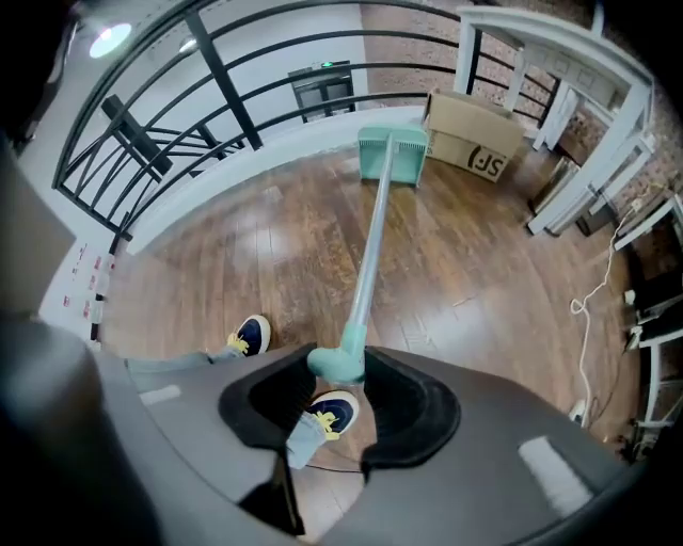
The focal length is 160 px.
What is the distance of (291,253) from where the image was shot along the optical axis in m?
0.523

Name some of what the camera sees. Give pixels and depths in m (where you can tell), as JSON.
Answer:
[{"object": "floor", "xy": [247, 246], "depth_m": 0.567}, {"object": "handle", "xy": [366, 257]}, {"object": "box", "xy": [475, 132]}, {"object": "dustpan", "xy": [390, 155]}]

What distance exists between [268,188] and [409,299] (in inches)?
30.22

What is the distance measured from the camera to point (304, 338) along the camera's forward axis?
16.28 inches

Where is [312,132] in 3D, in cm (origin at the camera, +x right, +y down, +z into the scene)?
(-15.7, -70.1, 67.1)

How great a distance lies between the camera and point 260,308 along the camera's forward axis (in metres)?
0.463

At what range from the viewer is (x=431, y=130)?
499mm

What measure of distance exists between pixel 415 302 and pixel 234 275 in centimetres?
60.4

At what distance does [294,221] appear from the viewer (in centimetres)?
57.6

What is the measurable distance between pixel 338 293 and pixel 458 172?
2.396 ft

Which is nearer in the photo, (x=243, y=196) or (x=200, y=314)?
(x=200, y=314)

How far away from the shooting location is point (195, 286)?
536 mm

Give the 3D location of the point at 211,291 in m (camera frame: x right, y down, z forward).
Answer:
(-0.497, 0.082, 0.513)

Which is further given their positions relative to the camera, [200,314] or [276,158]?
[276,158]

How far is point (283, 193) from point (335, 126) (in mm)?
461

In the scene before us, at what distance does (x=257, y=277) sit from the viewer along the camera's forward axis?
50.7 cm

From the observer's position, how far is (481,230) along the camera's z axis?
1.455ft

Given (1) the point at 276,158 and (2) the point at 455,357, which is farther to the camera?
(1) the point at 276,158
